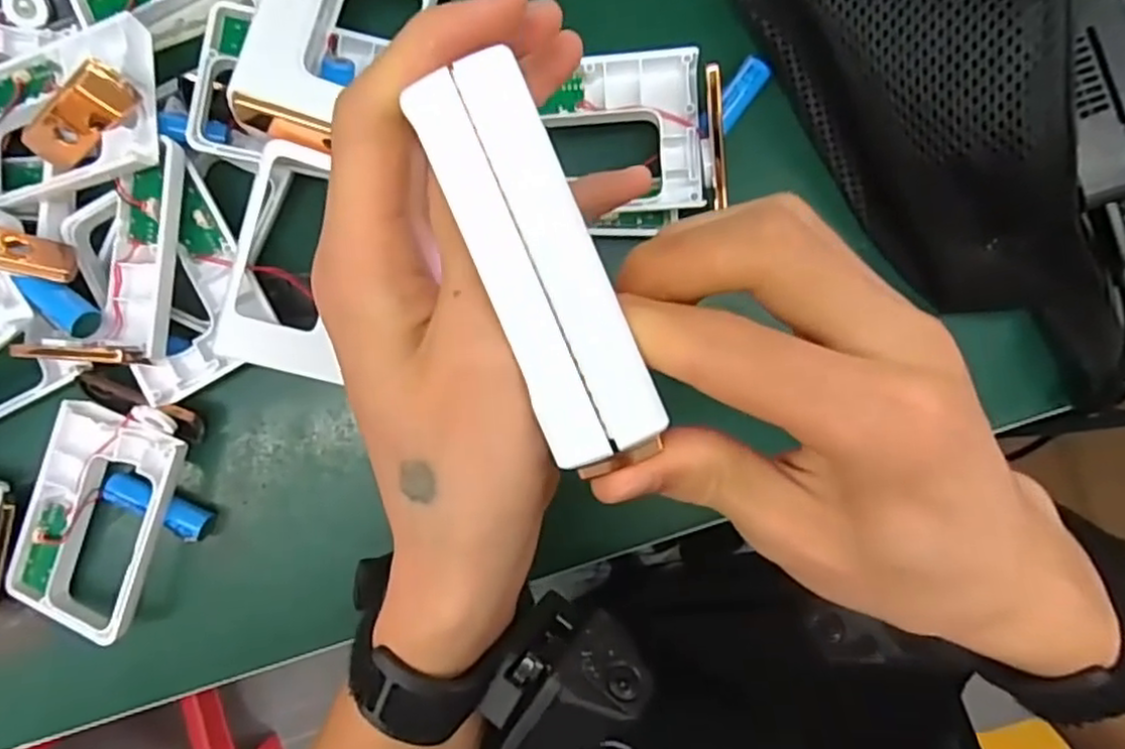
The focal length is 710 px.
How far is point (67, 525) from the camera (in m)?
0.317
